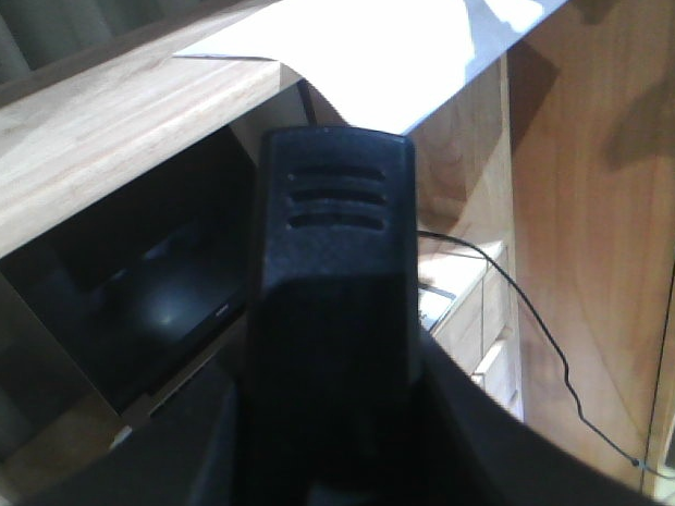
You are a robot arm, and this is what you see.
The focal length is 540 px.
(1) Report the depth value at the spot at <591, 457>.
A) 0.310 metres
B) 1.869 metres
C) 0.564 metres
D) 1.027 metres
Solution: D
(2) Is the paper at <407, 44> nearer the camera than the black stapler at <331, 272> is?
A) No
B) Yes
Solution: A
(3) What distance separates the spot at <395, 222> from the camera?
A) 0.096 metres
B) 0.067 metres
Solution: A
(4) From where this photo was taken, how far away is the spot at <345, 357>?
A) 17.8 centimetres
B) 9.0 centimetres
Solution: B
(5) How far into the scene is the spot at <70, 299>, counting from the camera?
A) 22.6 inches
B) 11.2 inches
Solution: A
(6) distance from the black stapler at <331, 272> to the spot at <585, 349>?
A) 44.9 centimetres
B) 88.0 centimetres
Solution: B
